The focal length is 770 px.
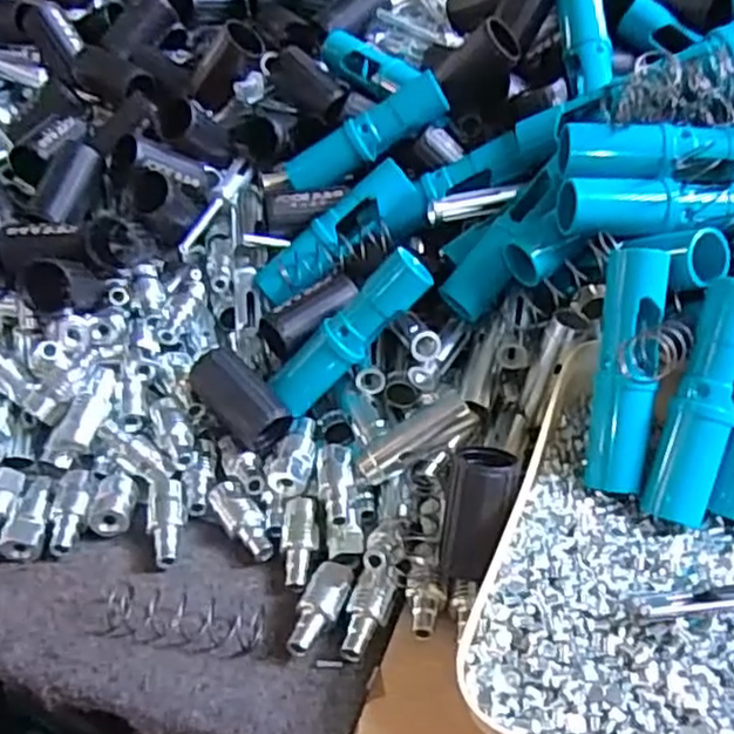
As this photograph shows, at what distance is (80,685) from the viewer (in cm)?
37.4

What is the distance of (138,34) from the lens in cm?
65.8

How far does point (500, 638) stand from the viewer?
12.97 inches

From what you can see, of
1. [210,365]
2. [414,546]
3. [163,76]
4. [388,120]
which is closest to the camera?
[414,546]

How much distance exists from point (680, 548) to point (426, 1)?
1.715ft

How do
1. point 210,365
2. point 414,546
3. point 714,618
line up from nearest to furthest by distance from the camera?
point 714,618
point 414,546
point 210,365

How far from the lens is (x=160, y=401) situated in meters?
0.486

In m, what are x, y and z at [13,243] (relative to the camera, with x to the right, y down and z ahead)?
(-0.237, -0.081, 0.538)

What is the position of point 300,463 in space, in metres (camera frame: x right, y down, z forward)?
(-0.037, 0.056, 0.438)

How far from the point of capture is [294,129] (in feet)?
1.977

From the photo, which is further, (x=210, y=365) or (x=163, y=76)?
(x=163, y=76)

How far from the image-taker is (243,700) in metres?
0.364

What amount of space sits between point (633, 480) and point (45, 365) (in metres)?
0.350

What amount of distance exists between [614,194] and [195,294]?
0.276 metres

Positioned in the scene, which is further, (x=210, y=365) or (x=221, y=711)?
(x=210, y=365)

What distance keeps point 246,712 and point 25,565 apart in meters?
0.159

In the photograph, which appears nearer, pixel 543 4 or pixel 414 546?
pixel 414 546

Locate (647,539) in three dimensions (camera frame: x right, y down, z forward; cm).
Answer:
(13.5, 8.4, 36.3)

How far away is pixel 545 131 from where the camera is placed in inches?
19.82

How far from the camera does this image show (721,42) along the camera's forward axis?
510 millimetres

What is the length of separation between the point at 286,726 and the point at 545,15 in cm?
49.7

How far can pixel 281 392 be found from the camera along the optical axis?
48.7cm

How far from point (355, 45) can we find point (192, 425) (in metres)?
0.326
